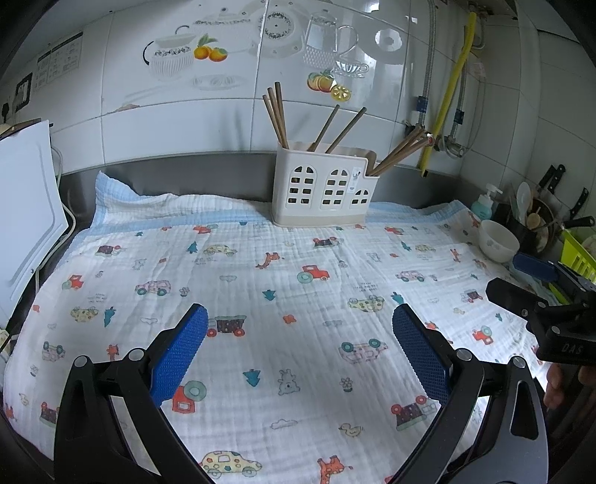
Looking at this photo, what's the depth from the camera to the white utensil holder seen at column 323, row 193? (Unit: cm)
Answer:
39.0
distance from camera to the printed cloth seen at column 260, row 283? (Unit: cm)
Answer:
28.9
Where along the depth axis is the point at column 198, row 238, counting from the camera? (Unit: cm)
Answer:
35.0
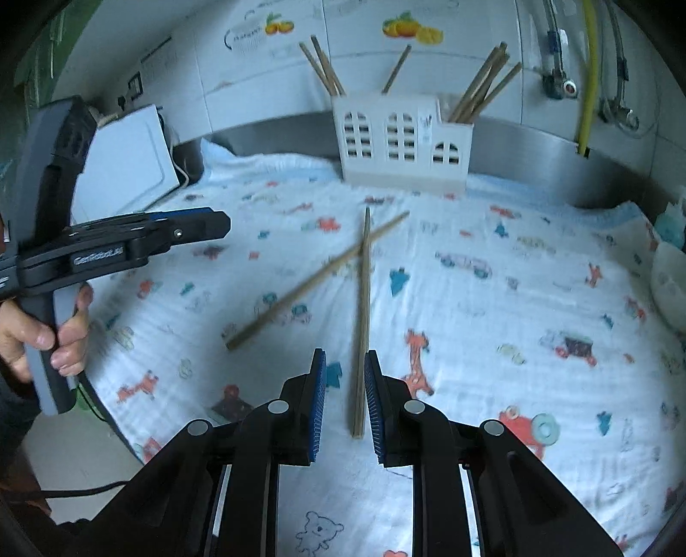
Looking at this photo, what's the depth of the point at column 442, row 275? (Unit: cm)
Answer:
21.6
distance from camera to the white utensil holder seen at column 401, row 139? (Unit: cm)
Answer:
30.2
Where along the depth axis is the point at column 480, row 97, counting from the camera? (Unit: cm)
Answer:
21.3
